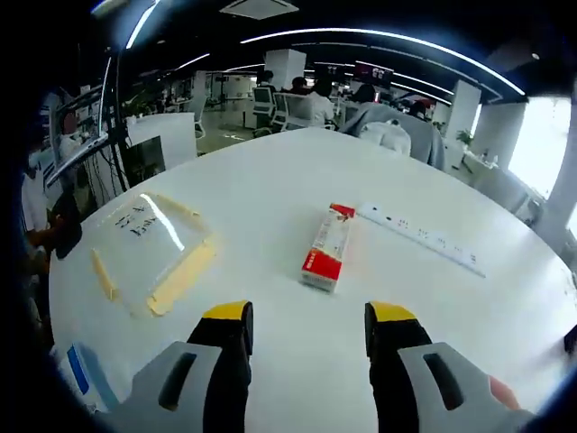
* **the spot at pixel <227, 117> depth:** 3910 millimeters
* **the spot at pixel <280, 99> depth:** 2089 millimeters
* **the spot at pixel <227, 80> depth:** 3675 millimeters
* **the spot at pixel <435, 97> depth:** 3381 millimeters
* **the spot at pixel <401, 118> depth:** 895 millimeters
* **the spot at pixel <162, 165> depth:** 1371 millimeters
